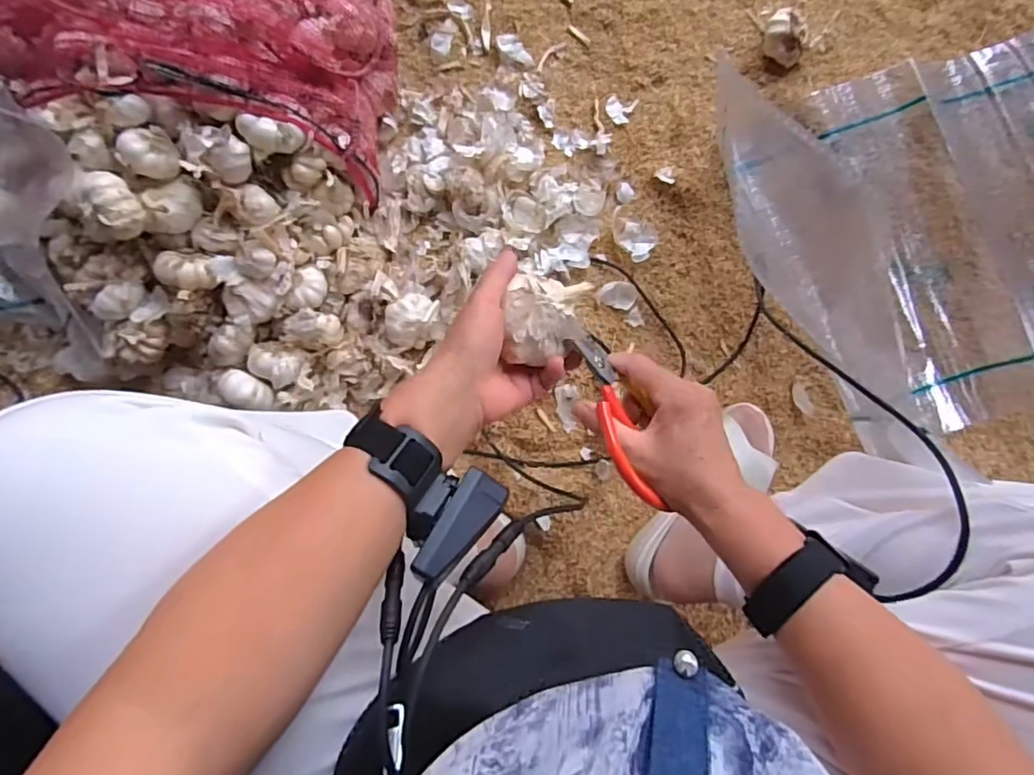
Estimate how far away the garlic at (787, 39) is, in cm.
71.0
